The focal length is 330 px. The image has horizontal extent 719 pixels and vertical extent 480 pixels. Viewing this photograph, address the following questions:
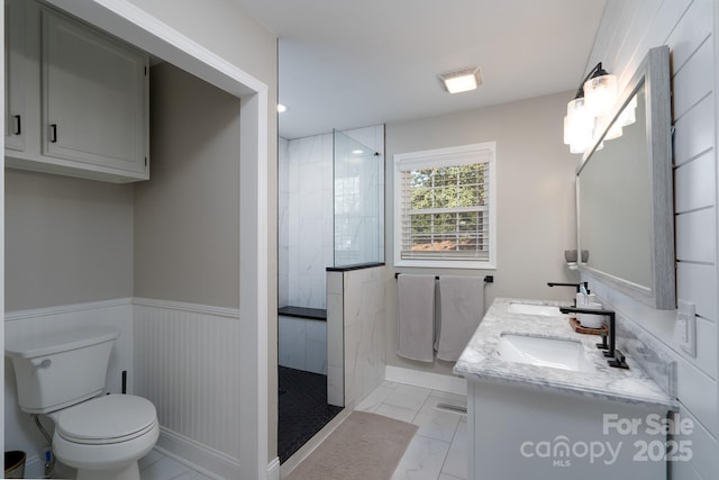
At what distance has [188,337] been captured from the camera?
2.03m

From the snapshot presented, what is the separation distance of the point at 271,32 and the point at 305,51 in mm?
252

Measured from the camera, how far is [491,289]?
9.18 feet

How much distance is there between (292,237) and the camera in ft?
12.7

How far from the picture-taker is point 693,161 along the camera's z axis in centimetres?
79

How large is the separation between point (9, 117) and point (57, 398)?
1.41m

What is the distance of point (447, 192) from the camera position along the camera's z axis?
304 centimetres

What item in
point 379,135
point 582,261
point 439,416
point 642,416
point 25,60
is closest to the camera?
point 642,416

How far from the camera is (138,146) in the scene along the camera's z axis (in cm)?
204

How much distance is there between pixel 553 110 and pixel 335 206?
1888 millimetres

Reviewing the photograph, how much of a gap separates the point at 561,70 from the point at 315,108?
6.10 ft

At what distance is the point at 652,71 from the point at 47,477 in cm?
317

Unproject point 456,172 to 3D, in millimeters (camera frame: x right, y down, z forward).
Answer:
(873, -605, 2996)

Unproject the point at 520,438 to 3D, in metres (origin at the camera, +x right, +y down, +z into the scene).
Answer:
(0.54, 0.67, 1.12)

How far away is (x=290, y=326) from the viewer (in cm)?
341

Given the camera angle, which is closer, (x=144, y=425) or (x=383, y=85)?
(x=144, y=425)

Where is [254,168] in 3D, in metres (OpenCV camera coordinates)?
(-0.54, -0.37, 1.72)

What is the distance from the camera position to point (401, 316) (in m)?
3.08

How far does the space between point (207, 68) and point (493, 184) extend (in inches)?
88.6

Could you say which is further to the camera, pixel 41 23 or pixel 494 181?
pixel 494 181

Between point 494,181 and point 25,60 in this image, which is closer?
point 25,60

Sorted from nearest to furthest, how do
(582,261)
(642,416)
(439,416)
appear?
(642,416) < (582,261) < (439,416)

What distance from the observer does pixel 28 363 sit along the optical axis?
5.54ft
